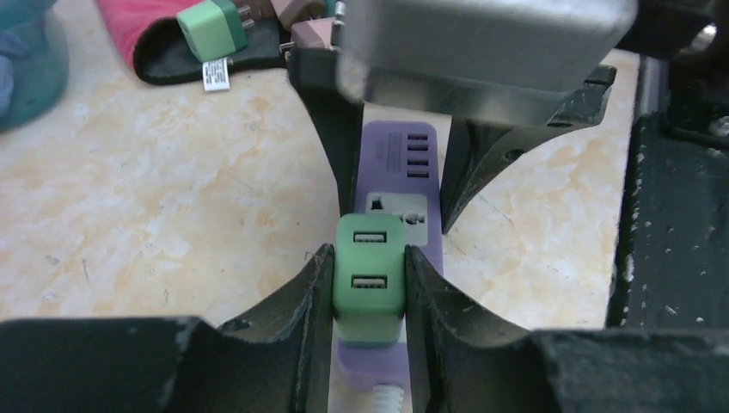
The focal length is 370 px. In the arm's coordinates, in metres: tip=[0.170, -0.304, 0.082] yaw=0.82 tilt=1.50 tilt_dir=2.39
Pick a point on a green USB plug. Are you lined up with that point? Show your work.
Green USB plug: pixel (368, 298)
Where the gripper would land if lowered straight down: (370, 254)
Error right in the picture ~ 0.001 m
Error up in the picture ~ -0.024 m
Picture right, in the arm's axes = (cos(yaw), sin(yaw)) = (cos(0.82), sin(0.82)) = (0.682, 0.731)
Picture up, in the arm's axes = (-sin(yaw), cos(yaw)) = (-0.731, 0.682)
Move = error right * picture right + error up * picture up = 0.001 * (0.682, 0.731) + (-0.024) * (-0.731, 0.682) = (0.018, -0.016) m
Target = tip + move = (0.170, -0.304) + (0.018, -0.016) = (0.188, -0.320) m
Length of the move = sqrt(0.018**2 + (-0.016)**2) = 0.024 m
Lined up (within 0.02 m)? 0.024 >= 0.02, so no
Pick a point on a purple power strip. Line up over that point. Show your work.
Purple power strip: pixel (398, 151)
Where the gripper would land if lowered straight down: (370, 254)
Error right in the picture ~ 0.016 m
Error up in the picture ~ 0.085 m
Picture right, in the arm's axes = (cos(yaw), sin(yaw)) = (cos(0.82), sin(0.82)) = (0.682, 0.731)
Picture up, in the arm's axes = (-sin(yaw), cos(yaw)) = (-0.731, 0.682)
Move = error right * picture right + error up * picture up = 0.016 * (0.682, 0.731) + 0.085 * (-0.731, 0.682) = (-0.051, 0.070) m
Target = tip + move = (0.170, -0.304) + (-0.051, 0.070) = (0.119, -0.234) m
Length of the move = sqrt((-0.051)**2 + 0.070**2) = 0.087 m
Lined up before moving (within 0.02 m)? 0.087 >= 0.02, so no
